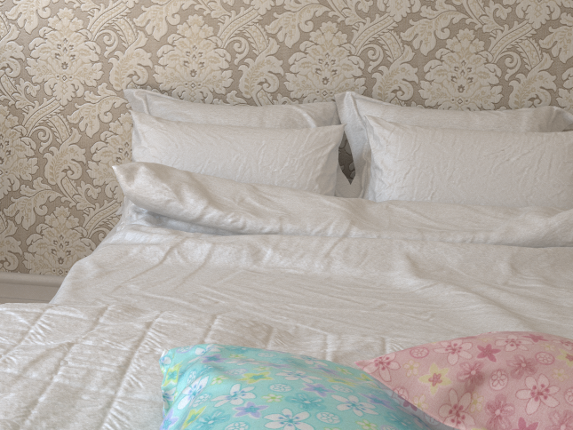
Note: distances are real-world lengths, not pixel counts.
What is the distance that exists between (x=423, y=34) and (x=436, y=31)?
0.04 m

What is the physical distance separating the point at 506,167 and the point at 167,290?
897 mm

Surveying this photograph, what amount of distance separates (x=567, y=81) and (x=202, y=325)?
1.45 m

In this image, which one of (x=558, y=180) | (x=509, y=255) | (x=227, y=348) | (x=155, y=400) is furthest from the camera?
(x=558, y=180)

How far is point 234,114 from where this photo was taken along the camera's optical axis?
204 centimetres

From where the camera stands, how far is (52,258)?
2.32 m

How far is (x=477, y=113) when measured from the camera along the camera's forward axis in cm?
206

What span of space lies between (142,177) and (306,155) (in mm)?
419

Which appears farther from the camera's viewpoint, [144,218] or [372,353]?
[144,218]

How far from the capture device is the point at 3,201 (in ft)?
7.48

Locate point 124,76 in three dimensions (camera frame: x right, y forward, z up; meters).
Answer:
(-0.46, 2.17, 0.39)

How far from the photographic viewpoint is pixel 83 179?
2259 millimetres

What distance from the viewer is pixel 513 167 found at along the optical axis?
1878 millimetres

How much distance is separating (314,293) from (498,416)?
71 centimetres

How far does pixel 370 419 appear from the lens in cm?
75

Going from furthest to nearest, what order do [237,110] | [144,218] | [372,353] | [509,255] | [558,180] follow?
[237,110] > [558,180] > [144,218] > [509,255] > [372,353]

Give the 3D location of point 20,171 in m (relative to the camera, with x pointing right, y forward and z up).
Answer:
(-0.77, 2.26, 0.13)

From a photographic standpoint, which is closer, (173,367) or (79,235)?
(173,367)

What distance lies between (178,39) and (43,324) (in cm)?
123

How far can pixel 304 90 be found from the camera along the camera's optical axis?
7.12 feet

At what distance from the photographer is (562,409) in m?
0.75

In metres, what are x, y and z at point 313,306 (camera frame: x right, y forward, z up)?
(0.04, 1.39, -0.16)

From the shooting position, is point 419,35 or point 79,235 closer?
point 419,35
